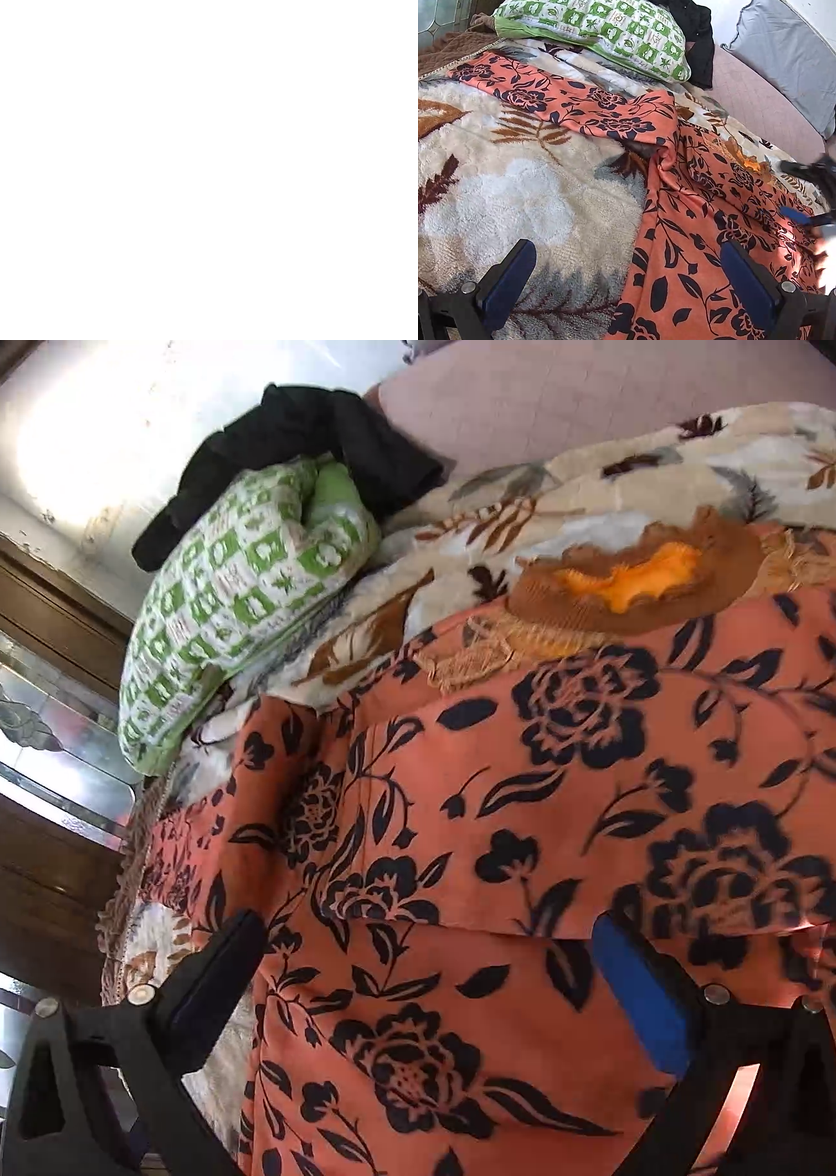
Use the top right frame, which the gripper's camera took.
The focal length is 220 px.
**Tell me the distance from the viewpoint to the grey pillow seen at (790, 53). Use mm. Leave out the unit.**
562

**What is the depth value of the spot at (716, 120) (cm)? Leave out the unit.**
54.7

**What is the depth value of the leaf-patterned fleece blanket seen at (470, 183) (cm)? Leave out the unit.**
15.7

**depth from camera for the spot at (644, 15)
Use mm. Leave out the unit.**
419

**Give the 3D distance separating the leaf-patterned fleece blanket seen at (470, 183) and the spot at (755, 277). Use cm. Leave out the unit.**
21.6

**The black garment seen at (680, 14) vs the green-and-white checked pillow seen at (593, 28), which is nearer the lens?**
green-and-white checked pillow

